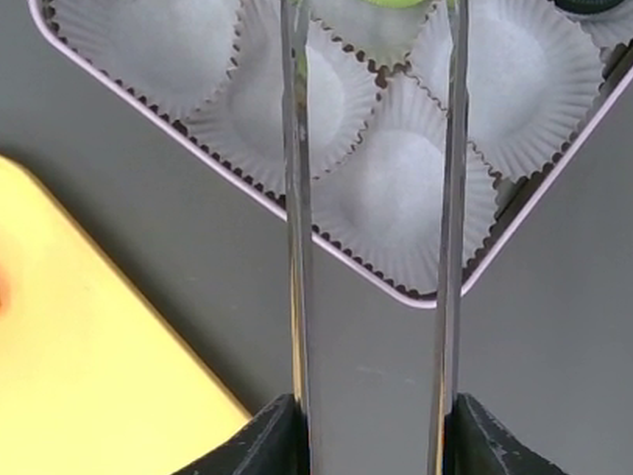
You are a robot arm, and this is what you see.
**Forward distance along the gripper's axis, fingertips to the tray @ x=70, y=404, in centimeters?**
7.2 cm

